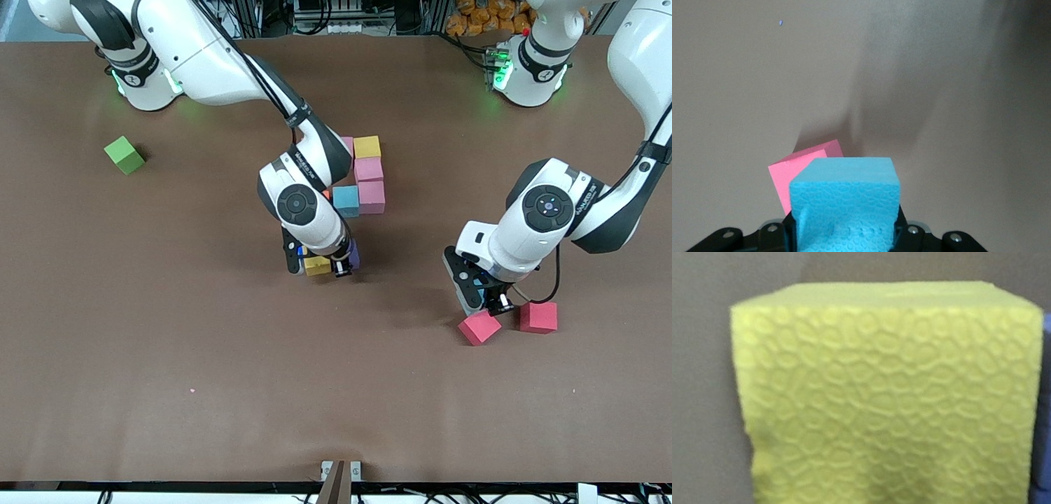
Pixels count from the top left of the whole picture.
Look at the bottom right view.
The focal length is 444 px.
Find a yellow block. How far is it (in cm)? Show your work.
Pixel: (888, 433)
Endpoints: (744, 428), (1034, 424)
Size in the image = √((1034 − 744)² + (428 − 424)²) = 290 px
Physical size ≈ 5.7 cm
Depth = focal length × physical size / size in the image = 444 × 5.7 / 290 = 8.7 cm
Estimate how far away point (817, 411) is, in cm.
8.5
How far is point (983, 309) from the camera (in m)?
0.08
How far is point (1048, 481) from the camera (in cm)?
9.6
